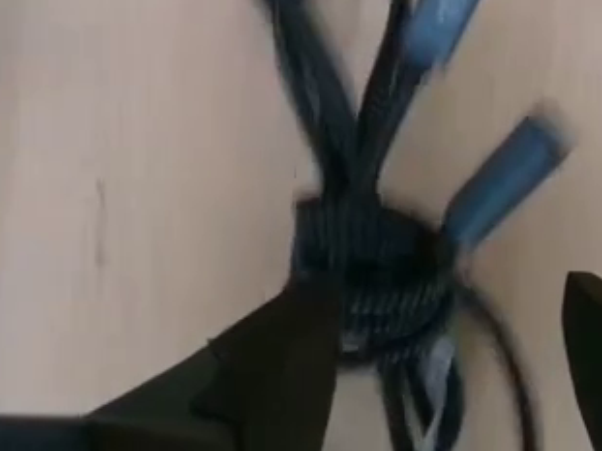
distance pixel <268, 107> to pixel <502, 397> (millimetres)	103
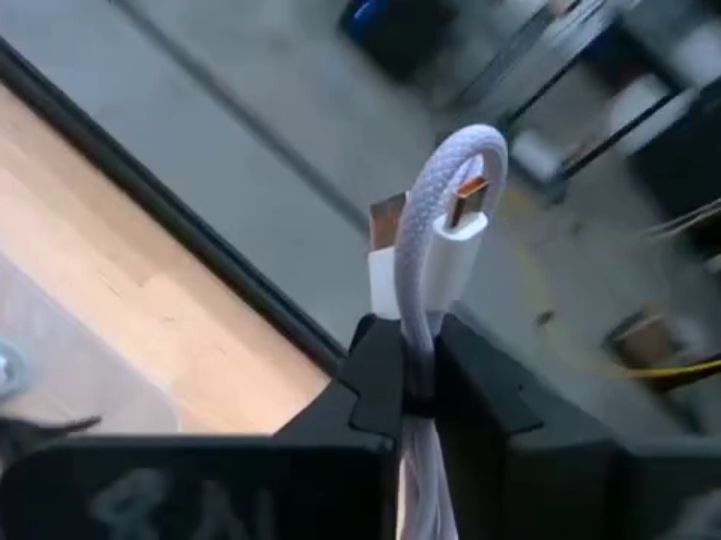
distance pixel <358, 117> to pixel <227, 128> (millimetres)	805
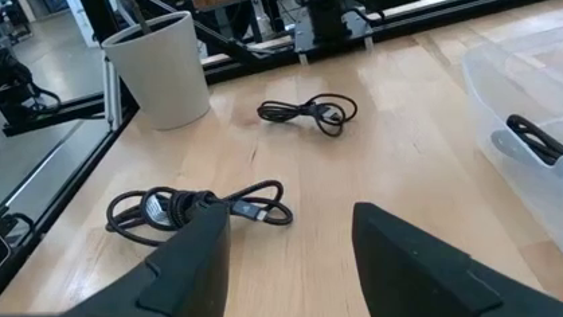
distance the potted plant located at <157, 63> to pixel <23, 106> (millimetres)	423
